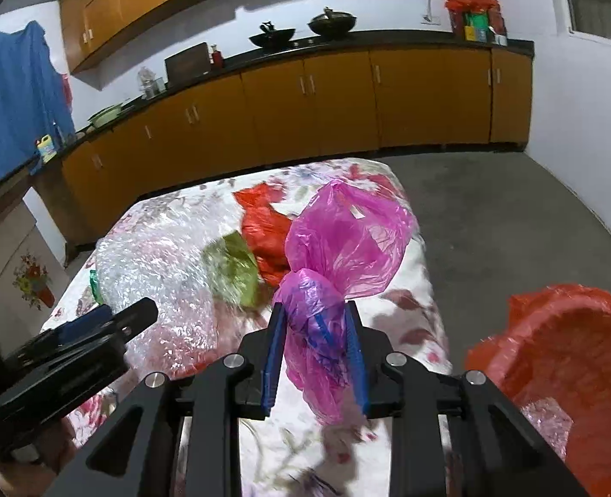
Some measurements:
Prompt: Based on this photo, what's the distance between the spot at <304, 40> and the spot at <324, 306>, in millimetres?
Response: 1833 mm

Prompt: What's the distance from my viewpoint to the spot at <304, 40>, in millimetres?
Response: 1327 mm

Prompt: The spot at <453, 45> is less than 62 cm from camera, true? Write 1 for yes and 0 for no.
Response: 0

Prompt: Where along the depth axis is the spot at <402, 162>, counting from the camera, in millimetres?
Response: 1475 mm

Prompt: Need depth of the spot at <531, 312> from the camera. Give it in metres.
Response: 0.158 m

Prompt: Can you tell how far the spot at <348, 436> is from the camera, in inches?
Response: 5.2 in

